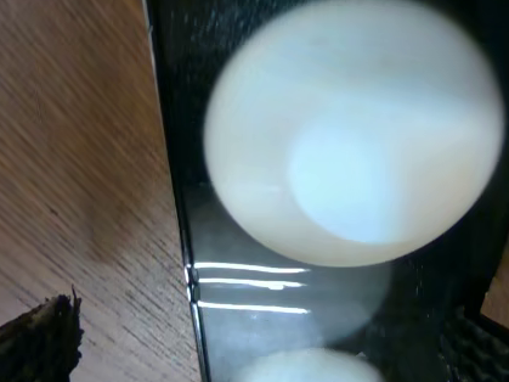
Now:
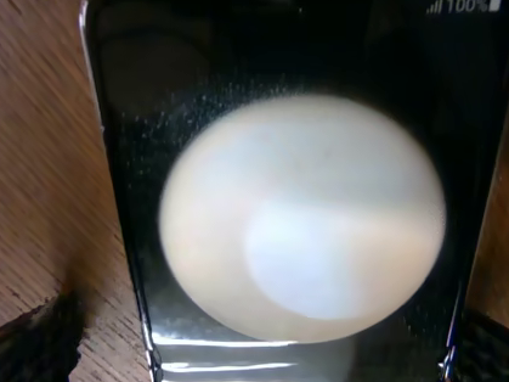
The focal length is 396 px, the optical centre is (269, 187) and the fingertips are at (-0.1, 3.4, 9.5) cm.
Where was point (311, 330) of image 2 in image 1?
[351, 253]
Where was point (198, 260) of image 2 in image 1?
[242, 174]
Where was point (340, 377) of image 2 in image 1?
[375, 305]
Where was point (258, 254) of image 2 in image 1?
[301, 169]
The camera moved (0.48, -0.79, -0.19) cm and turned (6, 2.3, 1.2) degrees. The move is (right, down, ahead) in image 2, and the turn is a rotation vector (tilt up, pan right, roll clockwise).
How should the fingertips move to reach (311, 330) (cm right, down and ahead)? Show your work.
In image 1: (351, 253)
Lens distortion: small
Without the rotation = (351, 253) rotated by (-6, -2.3, -1.2) degrees = (338, 294)
Parallax in y = 294 - 330 = -36 px
Pixels from centre = 294 - 187 = 107 px
Depth = (focal length * move down - pixels from centre * move ahead) / parallax = (396 * (-0.79) - 107 * (-0.19)) / (-36) = (-312.84 - (-20.33)) / (-36) = -292.51 / (-36) = 8.1 cm
Right of the camera = (x - centre x) * depth / focal length = (311 - 269) * 8.1 / 396 = 0.9 cm
Down from the camera = (y - centre y) * depth / focal length = (330 - 187) * 8.1 / 396 = 2.9 cm
From the fingertips = (right, down, depth) - fingertips = (0.9, 2.9, 8.1) - (-0.1, 3.4, 9.5) = (1.0, -0.5, -1.4) cm
Would the fingertips close on that exact spot? maybe
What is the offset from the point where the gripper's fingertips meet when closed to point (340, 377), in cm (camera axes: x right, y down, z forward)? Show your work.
In image 1: (375, 305)
Lens distortion: small
Without the rotation = (375, 305) rotated by (-6, -2.3, -1.2) degrees = (365, 348)
Parallax in y = 348 - 377 = -29 px
Pixels from centre = 348 - 187 = 161 px
Depth = (focal length * move down - pixels from centre * move ahead) / parallax = (396 * (-0.79) - 161 * (-0.19)) / (-29) = (-312.84 - (-30.59)) / (-29) = -282.25 / (-29) = 9.7 cm
Right of the camera = (x - centre x) * depth / focal length = (340 - 269) * 9.7 / 396 = 1.7 cm
Down from the camera = (y - centre y) * depth / focal length = (377 - 187) * 9.7 / 396 = 4.7 cm
From the fingertips = (right, down, depth) - fingertips = (1.7, 4.7, 9.7) - (-0.1, 3.4, 9.5) = (1.8, 1.3, 0.2) cm
Would the fingertips close on that exact spot? maybe
